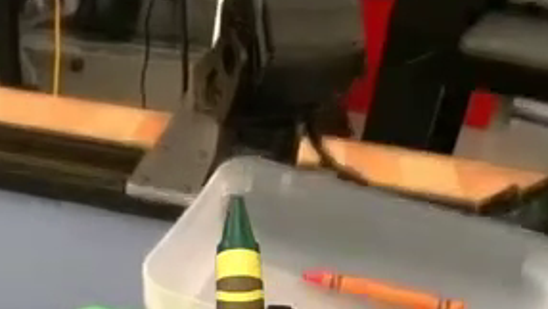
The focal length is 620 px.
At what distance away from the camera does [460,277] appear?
1.179ft

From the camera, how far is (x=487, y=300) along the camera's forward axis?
0.356 meters

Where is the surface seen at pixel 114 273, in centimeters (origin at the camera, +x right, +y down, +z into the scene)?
(-9.8, 7.3, 36.8)

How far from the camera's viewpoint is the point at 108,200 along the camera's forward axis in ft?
1.393

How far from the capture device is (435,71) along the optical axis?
2.416 ft

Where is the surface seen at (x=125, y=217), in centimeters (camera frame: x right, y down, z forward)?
(-10.4, 4.4, 42.2)

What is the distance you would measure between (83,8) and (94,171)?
3.080 meters

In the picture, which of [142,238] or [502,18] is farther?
[502,18]

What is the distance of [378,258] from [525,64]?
0.386 meters

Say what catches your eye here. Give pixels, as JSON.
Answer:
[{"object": "clear tray", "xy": [537, 271]}]

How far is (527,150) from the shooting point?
228.2 centimetres

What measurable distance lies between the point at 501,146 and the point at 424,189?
6.122 feet

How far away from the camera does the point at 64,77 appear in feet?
8.891

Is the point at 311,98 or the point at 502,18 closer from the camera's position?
the point at 311,98

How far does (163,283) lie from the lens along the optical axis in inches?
11.72

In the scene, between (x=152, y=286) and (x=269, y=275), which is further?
(x=269, y=275)

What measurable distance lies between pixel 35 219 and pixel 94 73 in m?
2.545

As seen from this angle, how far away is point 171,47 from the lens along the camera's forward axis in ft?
10.689
